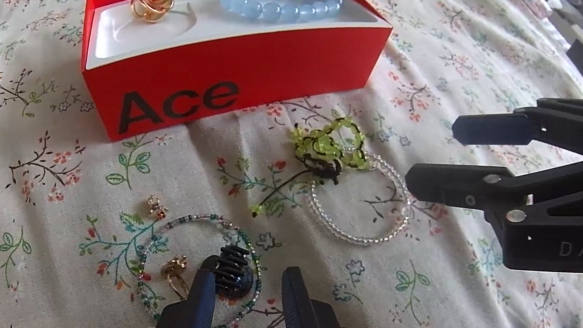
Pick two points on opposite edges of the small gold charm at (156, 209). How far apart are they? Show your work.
True span ≈ 1.4 cm
Endpoints: (147, 198), (164, 218)
Span in the image = √((164 − 147)² + (218 − 198)²) = 26 px
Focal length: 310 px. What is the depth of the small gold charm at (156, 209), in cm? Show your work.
Depth = focal length × true span / span in the image = 310 × 1.4 / 26 = 16.7 cm
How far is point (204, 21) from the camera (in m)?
0.163
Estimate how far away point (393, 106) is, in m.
0.207
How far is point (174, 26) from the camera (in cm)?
16.2
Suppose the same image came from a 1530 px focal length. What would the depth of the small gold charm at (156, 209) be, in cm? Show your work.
Depth = focal length × true span / span in the image = 1530 × 1.4 / 26 = 82.4 cm
